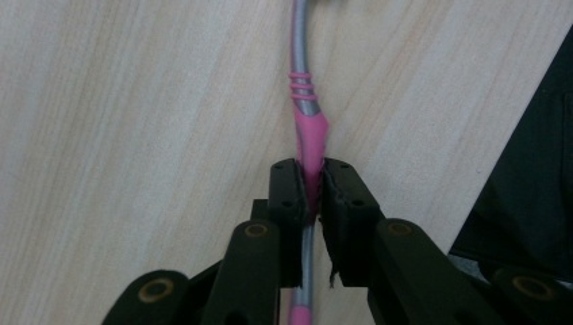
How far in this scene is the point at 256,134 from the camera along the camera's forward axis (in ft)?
0.355

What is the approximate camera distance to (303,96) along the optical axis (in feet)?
0.339

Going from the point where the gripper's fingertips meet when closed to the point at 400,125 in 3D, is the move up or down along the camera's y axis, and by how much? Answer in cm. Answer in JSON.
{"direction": "up", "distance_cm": 2.0}

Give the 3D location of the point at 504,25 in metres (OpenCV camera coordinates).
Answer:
(0.080, -0.050, 0.106)

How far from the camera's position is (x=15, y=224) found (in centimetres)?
11.4

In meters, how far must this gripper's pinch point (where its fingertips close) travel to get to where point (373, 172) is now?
0.024

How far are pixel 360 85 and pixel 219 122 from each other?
0.176 ft

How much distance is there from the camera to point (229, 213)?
0.113 m

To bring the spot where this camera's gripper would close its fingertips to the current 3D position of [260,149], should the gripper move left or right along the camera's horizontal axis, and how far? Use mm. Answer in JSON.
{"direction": "left", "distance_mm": 20}

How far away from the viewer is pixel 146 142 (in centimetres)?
10.9

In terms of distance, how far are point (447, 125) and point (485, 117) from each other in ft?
0.048

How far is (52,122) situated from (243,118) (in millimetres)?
72

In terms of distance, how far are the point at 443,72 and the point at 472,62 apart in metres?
0.011

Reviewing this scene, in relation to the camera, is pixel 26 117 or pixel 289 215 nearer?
pixel 289 215

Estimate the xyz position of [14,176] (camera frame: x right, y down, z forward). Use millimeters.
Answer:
(-104, 6, 111)

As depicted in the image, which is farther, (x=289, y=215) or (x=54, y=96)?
(x=54, y=96)

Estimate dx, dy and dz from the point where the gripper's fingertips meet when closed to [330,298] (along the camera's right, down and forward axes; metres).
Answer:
(0.008, 0.051, 0.011)

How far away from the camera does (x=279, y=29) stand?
104 millimetres

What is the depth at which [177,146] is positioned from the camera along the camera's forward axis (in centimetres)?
10.9

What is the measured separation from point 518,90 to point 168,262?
149 mm

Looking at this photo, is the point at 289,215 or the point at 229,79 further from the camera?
the point at 229,79

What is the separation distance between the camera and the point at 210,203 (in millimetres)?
112

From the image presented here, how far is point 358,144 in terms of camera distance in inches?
4.40

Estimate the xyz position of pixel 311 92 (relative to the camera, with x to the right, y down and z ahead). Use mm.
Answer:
(9, -25, 105)

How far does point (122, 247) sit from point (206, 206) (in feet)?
0.123
